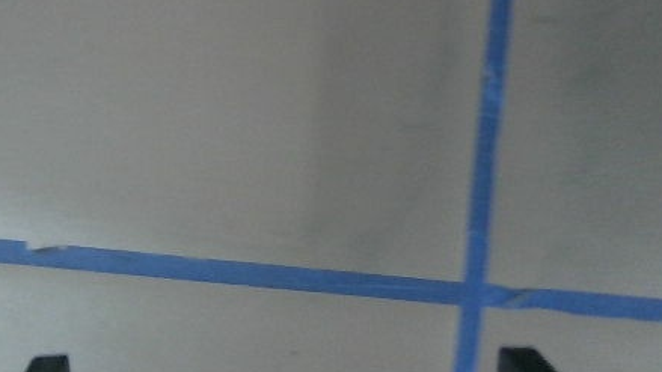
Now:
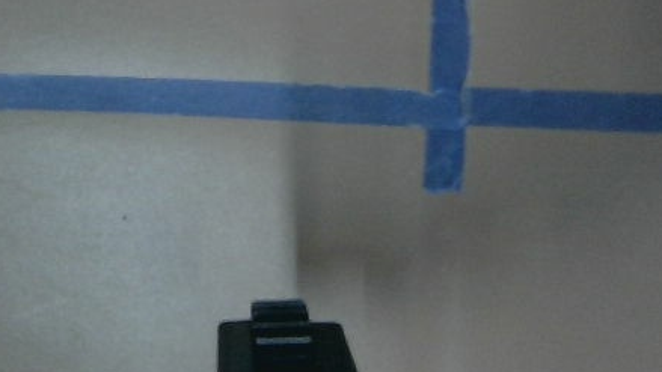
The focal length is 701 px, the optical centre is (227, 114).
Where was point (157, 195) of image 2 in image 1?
out of view
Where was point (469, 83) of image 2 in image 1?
out of view
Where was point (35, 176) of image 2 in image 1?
out of view
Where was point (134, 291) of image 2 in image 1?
out of view
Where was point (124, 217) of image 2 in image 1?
out of view
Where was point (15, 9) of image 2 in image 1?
out of view
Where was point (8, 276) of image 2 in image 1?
out of view
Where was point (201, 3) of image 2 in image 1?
out of view
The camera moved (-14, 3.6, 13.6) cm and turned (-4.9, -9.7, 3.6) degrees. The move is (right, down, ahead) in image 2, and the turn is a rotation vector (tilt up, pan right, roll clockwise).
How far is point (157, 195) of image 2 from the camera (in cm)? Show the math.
Match in image 1: out of view, so can't triangulate
Depth by eye ≈ 19.4 cm
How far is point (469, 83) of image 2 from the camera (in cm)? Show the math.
Match in image 1: out of view, so can't triangulate
Depth by eye ≈ 18.1 cm
